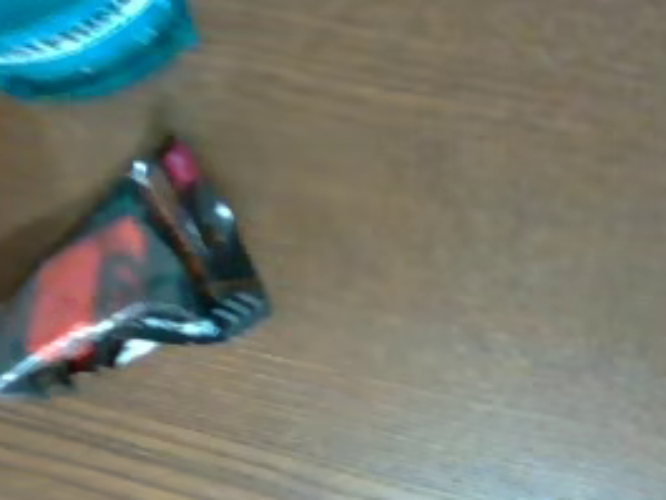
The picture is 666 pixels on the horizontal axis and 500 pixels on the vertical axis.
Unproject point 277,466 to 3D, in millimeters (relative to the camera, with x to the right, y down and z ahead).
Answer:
(-23, 88, 330)

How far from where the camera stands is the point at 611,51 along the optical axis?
330mm

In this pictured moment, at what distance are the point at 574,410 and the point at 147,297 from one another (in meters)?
0.17

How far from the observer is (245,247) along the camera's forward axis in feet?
1.06

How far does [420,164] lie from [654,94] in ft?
0.30

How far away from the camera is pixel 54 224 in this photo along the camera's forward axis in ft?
1.05

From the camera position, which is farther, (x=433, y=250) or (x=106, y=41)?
(x=433, y=250)

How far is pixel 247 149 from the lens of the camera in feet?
1.06

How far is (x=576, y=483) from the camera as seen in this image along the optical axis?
0.34 meters

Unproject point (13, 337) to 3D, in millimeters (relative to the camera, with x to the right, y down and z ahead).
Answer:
(-117, 32, 285)

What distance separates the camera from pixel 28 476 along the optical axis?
1.061 feet

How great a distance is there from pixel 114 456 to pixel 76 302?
74 millimetres

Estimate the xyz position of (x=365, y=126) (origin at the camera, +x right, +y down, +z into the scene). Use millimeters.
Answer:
(11, -48, 326)

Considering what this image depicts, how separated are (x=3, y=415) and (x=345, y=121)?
0.18 metres

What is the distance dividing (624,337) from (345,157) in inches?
5.06

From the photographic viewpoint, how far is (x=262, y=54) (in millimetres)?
322

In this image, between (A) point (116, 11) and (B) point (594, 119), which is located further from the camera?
(B) point (594, 119)

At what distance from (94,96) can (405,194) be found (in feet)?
0.42

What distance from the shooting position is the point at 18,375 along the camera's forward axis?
28.3 centimetres

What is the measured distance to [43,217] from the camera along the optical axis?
31.8cm

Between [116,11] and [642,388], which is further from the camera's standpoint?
[642,388]
